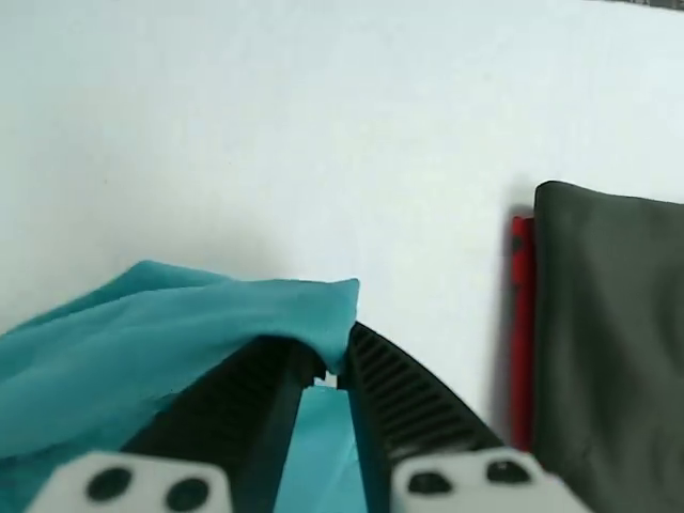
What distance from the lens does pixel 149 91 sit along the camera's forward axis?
27.0 cm

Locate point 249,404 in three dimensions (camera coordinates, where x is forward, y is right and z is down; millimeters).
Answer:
(98, -21, 30)

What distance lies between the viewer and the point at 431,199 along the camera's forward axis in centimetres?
25.6

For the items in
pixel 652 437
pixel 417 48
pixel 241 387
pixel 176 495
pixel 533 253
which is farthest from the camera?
pixel 417 48

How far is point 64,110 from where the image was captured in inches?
10.46

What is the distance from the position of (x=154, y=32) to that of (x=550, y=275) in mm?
255

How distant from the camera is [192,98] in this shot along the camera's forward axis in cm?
26.9

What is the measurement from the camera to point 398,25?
28.6 cm

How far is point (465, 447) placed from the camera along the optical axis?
0.085m

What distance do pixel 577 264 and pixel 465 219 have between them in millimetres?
60

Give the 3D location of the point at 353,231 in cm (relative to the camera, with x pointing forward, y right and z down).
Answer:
(25.0, 0.0, -1.3)

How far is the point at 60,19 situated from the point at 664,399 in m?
0.366

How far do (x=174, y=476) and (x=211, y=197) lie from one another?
198mm

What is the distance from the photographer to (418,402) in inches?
3.89

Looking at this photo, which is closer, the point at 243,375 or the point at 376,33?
the point at 243,375

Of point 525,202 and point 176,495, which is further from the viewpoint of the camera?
point 525,202

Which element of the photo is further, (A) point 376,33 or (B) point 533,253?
(A) point 376,33

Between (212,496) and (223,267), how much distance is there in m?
0.182

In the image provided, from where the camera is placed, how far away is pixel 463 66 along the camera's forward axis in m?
0.279

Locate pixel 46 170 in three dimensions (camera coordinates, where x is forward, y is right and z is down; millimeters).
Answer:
(256, -162, -46)

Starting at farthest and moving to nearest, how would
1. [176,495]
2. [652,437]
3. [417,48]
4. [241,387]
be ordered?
[417,48], [652,437], [241,387], [176,495]

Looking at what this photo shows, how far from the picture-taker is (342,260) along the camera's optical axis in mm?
246

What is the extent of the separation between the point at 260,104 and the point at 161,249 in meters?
0.096
